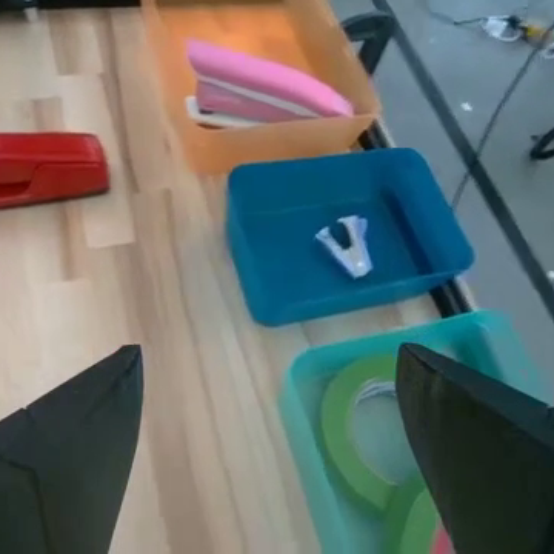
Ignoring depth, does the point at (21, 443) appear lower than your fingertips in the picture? Yes
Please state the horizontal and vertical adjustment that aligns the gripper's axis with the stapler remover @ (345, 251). Right 3.7 inches; down 3.1 inches
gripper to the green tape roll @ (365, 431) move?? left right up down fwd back Right 3.8 inches; down 7.5 inches; forward 8.9 inches
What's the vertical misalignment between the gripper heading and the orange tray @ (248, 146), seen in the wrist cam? Up 0.4 inches
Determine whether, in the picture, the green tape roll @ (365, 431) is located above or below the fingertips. Below
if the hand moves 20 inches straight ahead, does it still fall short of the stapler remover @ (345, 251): No
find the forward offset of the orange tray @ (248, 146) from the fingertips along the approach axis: 14.6 inches
